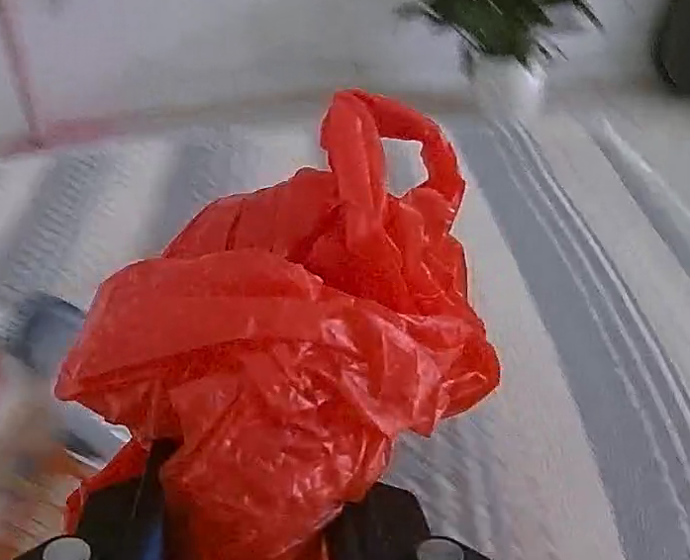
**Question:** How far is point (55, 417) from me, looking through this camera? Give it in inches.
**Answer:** The depth is 10.8 inches.

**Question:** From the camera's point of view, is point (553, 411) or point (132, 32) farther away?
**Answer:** That would be point (132, 32).

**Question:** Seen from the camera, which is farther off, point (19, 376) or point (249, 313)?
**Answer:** That's point (19, 376).

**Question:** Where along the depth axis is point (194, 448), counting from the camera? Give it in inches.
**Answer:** Roughly 3.5 inches.

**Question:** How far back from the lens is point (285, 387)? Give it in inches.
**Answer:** About 3.6 inches.

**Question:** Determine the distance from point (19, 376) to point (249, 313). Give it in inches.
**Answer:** Best guess: 9.5 inches.

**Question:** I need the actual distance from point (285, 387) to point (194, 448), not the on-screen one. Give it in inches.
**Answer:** My estimate is 0.7 inches.

